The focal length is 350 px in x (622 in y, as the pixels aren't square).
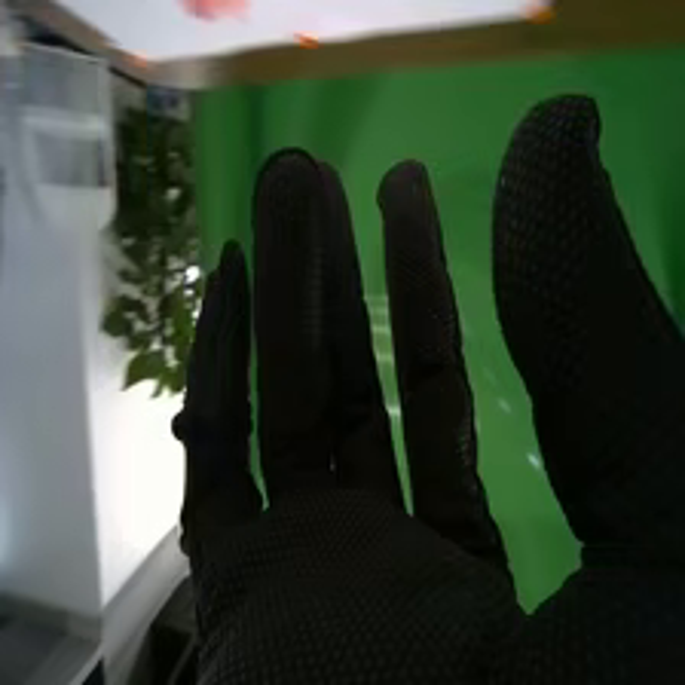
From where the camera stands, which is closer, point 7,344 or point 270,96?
point 270,96

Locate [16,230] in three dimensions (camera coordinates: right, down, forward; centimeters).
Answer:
(-221.8, -41.4, 231.1)

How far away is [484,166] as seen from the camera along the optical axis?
1.038m

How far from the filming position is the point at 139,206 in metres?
2.519

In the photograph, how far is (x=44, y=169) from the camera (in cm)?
220.3

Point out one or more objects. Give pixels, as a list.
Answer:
- black fabric glove [353,603]

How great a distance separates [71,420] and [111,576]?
0.750 meters

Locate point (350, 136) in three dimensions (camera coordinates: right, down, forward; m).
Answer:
(0.013, -0.360, 1.082)

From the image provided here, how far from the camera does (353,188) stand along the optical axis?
109.5cm

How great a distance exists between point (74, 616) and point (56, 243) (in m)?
1.561

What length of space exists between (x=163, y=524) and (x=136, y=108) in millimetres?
2038

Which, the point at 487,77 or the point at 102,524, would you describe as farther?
the point at 102,524

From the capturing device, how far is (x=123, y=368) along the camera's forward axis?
2.663 m

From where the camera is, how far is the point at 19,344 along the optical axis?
7.866 ft

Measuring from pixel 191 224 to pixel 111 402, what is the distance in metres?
0.966

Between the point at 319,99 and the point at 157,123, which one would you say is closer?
the point at 319,99

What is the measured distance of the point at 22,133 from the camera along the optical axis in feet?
7.047

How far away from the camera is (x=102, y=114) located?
7.297 ft
